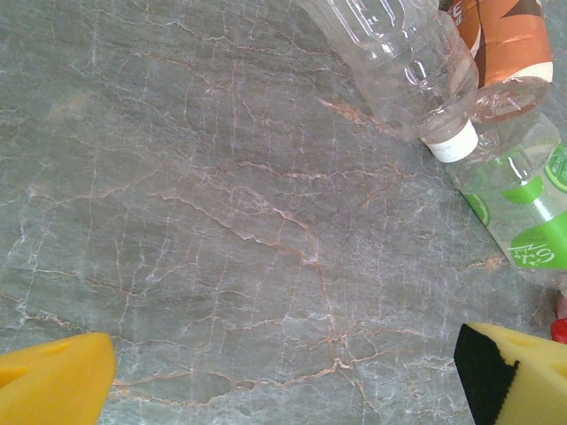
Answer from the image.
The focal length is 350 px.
Operator: Range to the orange-brown bottle, in centimeters?
Robot: 21.4
Operator: Could you work out how far sideways the hand has to go to line up with the white cap, in centimeters?
Robot: right: 11.6
Operator: For alignment with the orange-brown bottle, would you move the gripper left or right?
Robot: right
